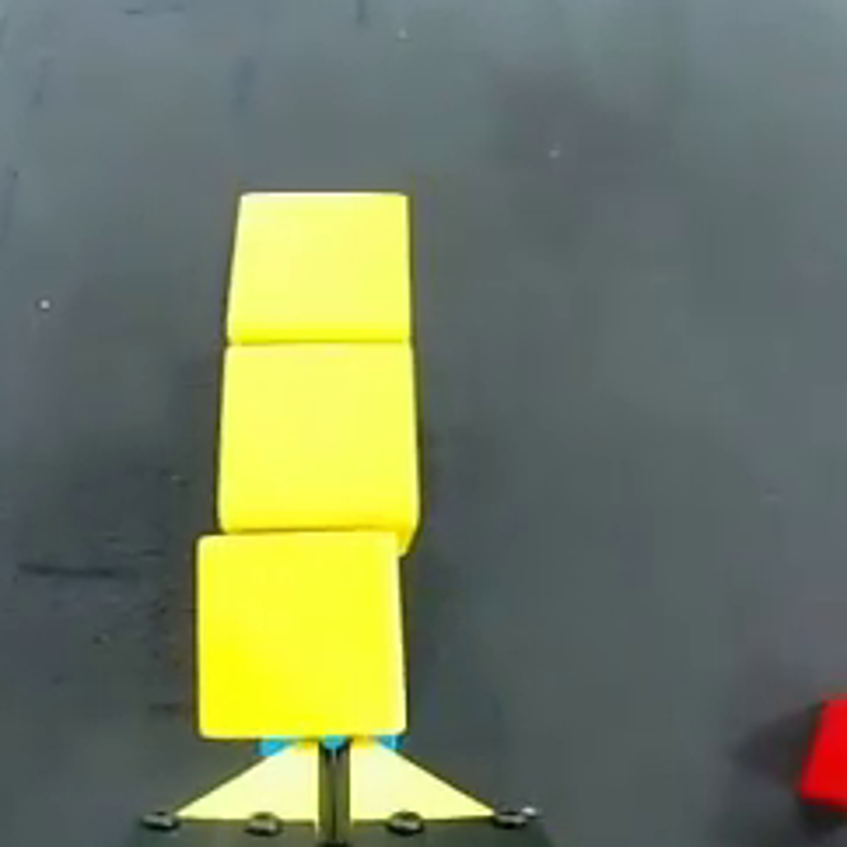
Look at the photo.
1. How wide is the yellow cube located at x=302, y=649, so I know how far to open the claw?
0.029 m
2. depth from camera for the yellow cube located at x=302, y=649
0.105 m
